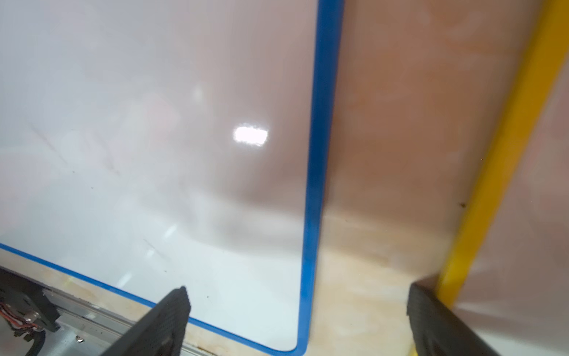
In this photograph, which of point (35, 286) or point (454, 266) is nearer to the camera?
point (454, 266)

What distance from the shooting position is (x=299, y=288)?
12.1cm

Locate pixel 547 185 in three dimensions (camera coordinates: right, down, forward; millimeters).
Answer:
(72, 2, 64)

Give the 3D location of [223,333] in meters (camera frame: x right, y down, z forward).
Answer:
(-0.040, 0.096, 0.169)

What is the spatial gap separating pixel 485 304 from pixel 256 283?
0.098 meters

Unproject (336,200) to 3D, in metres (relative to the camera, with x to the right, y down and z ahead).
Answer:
(0.019, 0.007, 0.089)

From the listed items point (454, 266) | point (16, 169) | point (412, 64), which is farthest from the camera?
point (16, 169)

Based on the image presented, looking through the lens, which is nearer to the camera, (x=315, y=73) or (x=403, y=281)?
(x=315, y=73)

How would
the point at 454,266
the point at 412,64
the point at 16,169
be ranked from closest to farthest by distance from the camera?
the point at 412,64
the point at 454,266
the point at 16,169

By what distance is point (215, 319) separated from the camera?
16.5cm

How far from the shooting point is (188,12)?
0.070 m

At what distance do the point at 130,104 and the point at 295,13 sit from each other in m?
0.070

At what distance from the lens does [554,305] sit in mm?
82

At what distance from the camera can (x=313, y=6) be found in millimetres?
61

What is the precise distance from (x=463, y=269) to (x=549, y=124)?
50 millimetres

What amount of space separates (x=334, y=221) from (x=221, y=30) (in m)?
0.071

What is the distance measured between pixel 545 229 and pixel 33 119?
20.4 cm

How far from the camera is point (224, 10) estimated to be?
0.219 feet

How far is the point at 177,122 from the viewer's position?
9.2cm

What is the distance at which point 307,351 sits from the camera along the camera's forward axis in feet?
0.485

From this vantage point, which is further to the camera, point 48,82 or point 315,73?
point 48,82

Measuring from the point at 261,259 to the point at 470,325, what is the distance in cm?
9.0

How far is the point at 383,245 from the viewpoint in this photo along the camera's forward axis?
0.303ft
